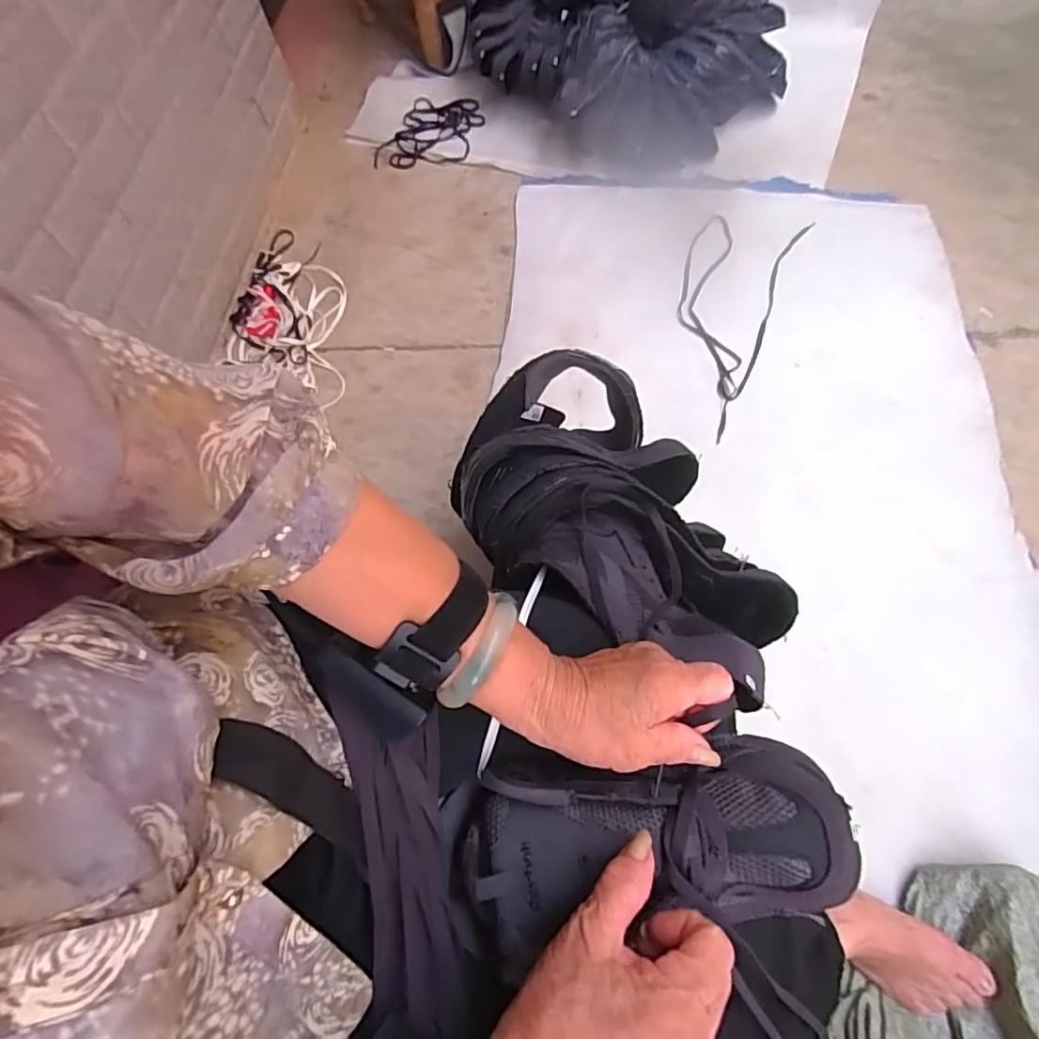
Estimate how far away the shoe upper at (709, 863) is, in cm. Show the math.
Edge pixels: (463, 883), (841, 800)
Actual span: about 22.5 cm
Span in the image = sqrt((841 - 463)^2 + (883 - 800)^2) = 387 px
Focal length: about 580 px
Distance = focal length * actual span / span in the image = 580 * 22.5 / 387 = 33.7 cm
